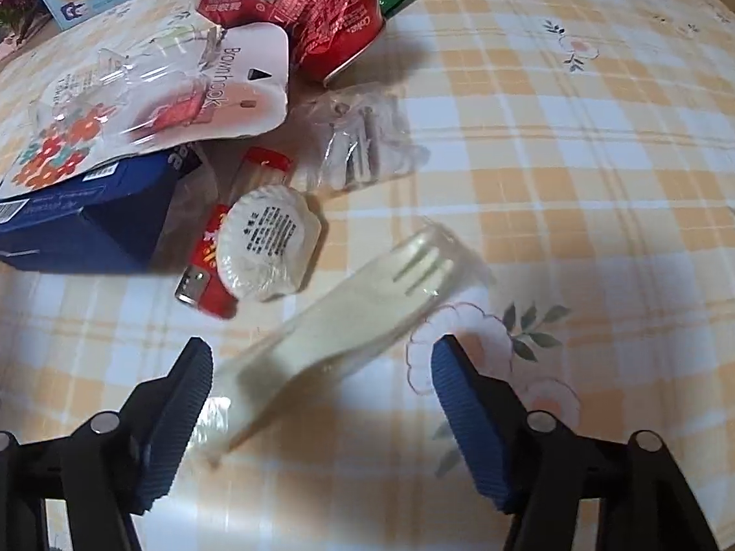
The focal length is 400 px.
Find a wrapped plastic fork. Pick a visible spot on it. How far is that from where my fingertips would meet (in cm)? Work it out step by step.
Where the fingertips would meet: at (326, 354), depth: about 12.9 cm
Wrapped plastic fork: at (342, 322), depth: about 13.5 cm
Forward = object depth - fingertip depth = 13.5 - 12.9 = 0.6 cm
Right of the fingertips: about 0.6 cm
Down from the fingertips: about -1.0 cm
Distance = sqrt(forward^2 + right^2 + down^2) = sqrt(0.6^2 + 0.6^2 + (-1.0)^2) = 1.3 cm
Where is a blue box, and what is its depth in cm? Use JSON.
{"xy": [83, 218], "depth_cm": 13.0}
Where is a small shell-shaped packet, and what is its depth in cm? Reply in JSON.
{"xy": [268, 244], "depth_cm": 15.3}
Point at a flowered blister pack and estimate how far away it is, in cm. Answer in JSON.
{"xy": [168, 101], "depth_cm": 16.7}
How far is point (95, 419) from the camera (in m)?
0.072
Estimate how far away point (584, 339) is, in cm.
12.3
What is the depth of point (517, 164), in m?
0.169
